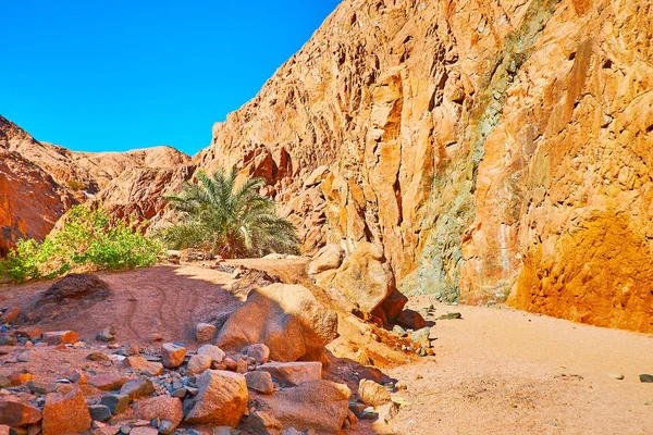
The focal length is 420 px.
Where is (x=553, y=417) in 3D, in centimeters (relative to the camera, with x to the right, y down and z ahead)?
(252, 222, 468)

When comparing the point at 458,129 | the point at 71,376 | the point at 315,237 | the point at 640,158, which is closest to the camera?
the point at 71,376

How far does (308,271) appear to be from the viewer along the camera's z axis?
36.5ft

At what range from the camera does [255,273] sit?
327 inches

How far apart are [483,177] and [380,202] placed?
25.9 ft

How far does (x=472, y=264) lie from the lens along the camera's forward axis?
1512 centimetres

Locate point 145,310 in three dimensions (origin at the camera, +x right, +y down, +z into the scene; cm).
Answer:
(-285, 147, 664)

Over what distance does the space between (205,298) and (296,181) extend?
2863 centimetres

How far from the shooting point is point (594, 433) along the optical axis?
4.24 metres

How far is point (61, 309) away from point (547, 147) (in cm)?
1311

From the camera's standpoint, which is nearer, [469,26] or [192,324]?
[192,324]

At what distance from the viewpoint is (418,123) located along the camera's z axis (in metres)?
21.9

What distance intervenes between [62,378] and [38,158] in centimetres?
6799

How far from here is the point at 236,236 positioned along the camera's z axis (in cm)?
1758

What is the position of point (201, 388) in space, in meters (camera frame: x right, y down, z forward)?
(-1.03, 1.41, 3.48)

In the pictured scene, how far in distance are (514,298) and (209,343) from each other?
10.5 m

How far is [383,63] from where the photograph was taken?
1316 inches

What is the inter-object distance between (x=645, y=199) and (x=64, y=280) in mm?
11682

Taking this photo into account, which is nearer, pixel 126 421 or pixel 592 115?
pixel 126 421

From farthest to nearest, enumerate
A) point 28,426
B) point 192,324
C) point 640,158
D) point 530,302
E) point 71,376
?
point 530,302
point 640,158
point 192,324
point 71,376
point 28,426

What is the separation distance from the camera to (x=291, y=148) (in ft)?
125

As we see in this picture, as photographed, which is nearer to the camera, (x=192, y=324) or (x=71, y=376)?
(x=71, y=376)

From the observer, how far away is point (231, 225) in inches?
676
